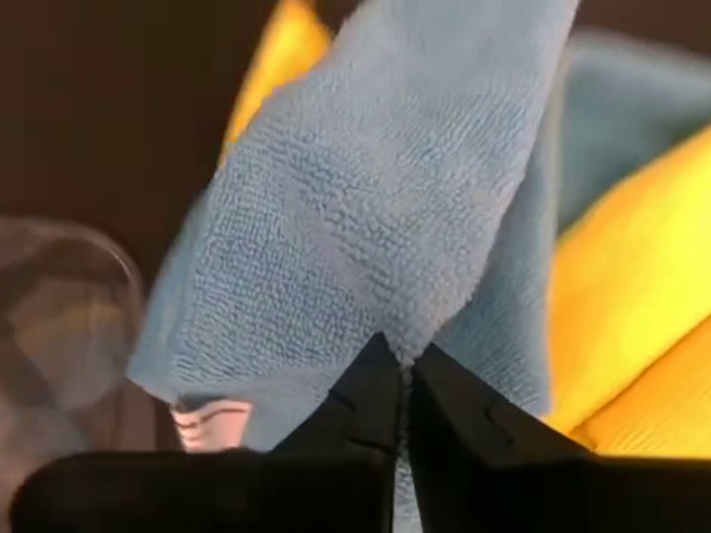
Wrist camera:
the yellow towel near (665, 310) depth from viewpoint - 0.17 metres
3D distance between the spot at (91, 76) and the spot at (258, 347) - 0.12 metres
closer to viewer the spot at (258, 347) vs the spot at (70, 196) - The spot at (258, 347)
